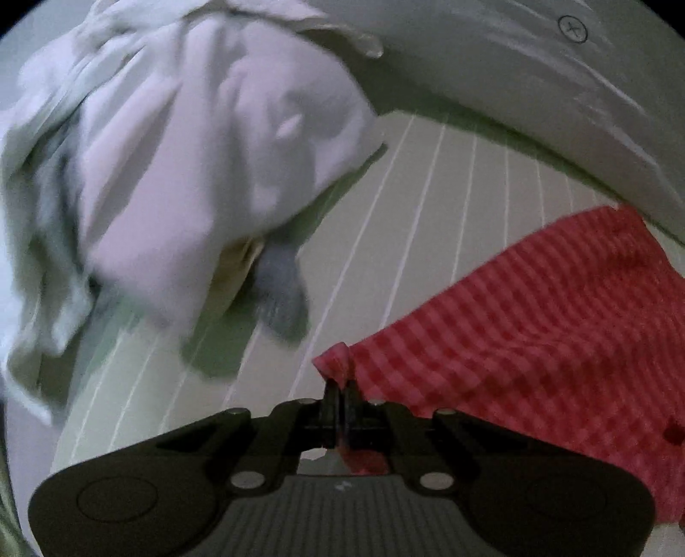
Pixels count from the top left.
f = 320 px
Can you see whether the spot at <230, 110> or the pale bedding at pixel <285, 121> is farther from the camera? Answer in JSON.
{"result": "pale bedding at pixel <285, 121>"}
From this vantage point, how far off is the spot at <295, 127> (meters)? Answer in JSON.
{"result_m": 0.200}
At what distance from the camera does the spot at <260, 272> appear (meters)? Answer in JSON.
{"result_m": 0.219}
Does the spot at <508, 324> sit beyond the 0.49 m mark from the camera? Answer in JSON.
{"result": false}
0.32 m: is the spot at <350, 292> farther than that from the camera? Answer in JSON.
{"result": false}
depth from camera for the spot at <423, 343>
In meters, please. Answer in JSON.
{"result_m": 0.202}
